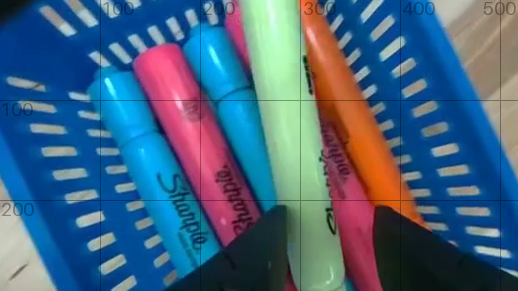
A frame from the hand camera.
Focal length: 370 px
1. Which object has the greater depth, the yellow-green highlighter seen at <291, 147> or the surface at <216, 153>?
surface at <216, 153>
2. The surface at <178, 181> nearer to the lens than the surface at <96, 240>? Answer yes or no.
no
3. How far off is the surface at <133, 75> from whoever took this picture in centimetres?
13.6
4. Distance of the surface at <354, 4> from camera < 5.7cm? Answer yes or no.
no
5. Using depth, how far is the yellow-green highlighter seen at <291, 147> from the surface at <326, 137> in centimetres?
2.7
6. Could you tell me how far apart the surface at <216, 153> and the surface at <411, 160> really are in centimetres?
6.8
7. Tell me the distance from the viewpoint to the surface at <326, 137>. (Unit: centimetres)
12.6
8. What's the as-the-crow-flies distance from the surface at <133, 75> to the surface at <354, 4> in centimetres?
8.0
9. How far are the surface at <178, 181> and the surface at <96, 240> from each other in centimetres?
3.2
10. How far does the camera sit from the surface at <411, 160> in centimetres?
12.3
